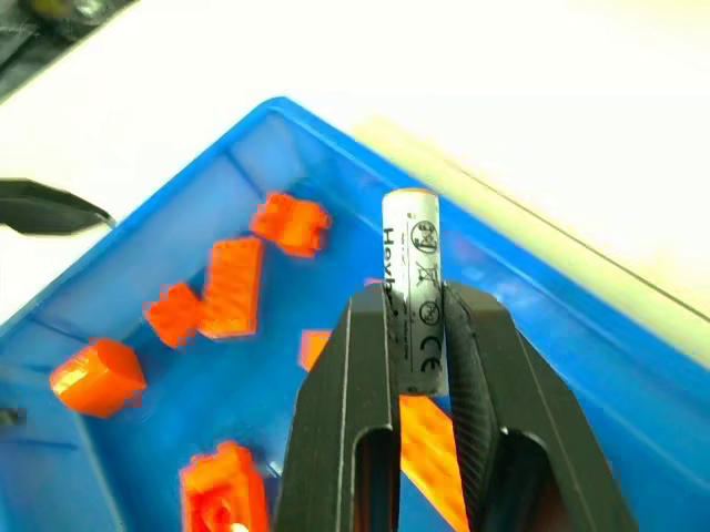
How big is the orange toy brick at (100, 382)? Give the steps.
Actual size ≈ 4.0 cm
Endpoints: (78, 352), (120, 408)
Size in pixels = √((120 − 78)² + (408 − 352)²) = 70 px
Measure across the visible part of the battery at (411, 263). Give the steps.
Actual size ≈ 4.5 cm
Endpoints: (408, 188), (418, 393)
Size in pixels = √((418 − 408)² + (393 − 188)²) = 205 px
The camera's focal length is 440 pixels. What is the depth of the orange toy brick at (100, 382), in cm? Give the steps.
Depth = focal length × actual size / size in pixels = 440 × 4.0 / 70 = 25.1 cm
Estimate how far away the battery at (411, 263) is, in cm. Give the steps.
Depth = focal length × actual size / size in pixels = 440 × 4.5 / 205 = 9.7 cm
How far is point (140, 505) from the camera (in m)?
0.221
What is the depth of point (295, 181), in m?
0.294
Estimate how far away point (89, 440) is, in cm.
24.4
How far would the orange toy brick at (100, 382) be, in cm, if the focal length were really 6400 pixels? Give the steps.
Depth = focal length × actual size / size in pixels = 6400 × 4.0 / 70 = 365.7 cm
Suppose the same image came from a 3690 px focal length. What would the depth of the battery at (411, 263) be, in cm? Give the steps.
Depth = focal length × actual size / size in pixels = 3690 × 4.5 / 205 = 81.0 cm
